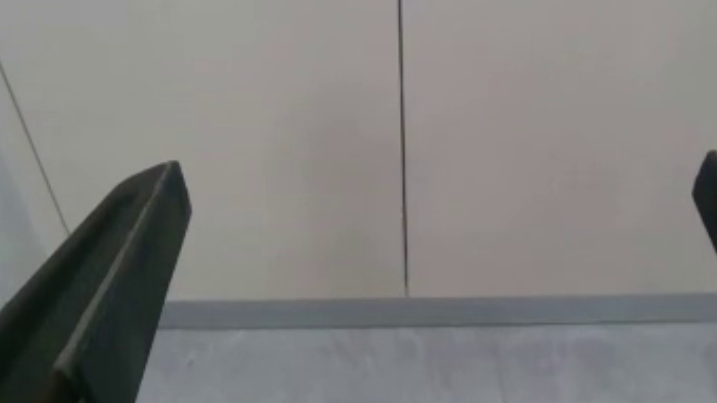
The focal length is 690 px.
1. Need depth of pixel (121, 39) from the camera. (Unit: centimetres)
68.3 cm
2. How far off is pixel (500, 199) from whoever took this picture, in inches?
30.9 in
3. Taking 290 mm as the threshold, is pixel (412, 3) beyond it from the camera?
Yes
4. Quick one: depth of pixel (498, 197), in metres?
0.783 m
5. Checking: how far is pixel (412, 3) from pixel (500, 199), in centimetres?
25.8 cm
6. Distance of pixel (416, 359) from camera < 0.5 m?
No
